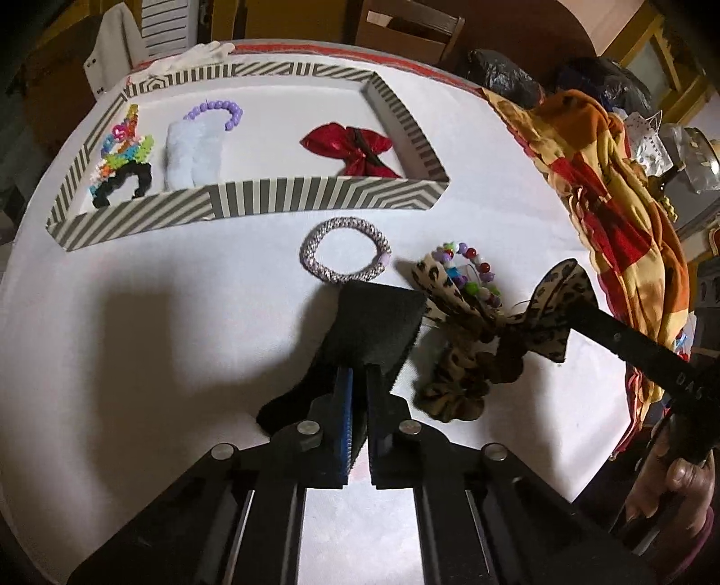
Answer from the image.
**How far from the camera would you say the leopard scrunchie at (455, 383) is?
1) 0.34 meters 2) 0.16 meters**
2

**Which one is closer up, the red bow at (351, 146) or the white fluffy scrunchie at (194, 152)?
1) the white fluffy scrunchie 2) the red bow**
1

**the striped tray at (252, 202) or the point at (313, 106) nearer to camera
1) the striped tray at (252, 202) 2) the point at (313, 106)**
1

